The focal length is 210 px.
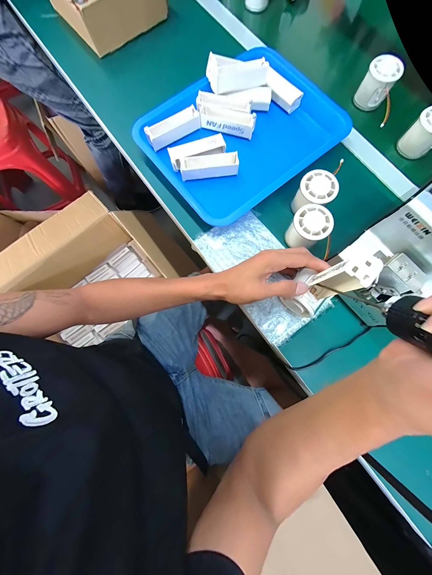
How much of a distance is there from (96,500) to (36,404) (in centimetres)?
10.2

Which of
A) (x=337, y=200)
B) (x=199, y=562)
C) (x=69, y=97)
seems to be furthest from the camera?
(x=69, y=97)

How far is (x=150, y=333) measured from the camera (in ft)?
1.68

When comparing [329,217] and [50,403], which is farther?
[329,217]

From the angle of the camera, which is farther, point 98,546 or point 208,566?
point 208,566

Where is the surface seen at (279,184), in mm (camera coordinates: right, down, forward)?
(107, -174, 355)

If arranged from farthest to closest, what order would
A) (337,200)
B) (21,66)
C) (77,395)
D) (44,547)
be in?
(21,66)
(337,200)
(77,395)
(44,547)

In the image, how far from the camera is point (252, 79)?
39.3 centimetres

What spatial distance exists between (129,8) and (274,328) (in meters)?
0.71

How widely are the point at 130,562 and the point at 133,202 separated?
1.28m

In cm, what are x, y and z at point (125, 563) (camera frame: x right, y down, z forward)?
(-6.9, 21.1, 16.1)

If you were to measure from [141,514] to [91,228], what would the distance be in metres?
0.77

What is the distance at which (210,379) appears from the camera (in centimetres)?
55.0

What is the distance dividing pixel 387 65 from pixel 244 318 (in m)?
0.92

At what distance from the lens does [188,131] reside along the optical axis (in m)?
0.41

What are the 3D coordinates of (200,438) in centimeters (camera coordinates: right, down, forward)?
(-3.3, 32.7, 45.6)

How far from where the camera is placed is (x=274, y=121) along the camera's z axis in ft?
1.39

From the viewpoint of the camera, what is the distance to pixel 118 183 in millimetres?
1059

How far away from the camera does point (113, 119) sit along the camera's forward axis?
600mm

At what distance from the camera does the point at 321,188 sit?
327mm

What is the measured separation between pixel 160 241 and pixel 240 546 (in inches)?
34.97

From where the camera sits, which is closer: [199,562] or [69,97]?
[199,562]

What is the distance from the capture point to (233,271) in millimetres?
305
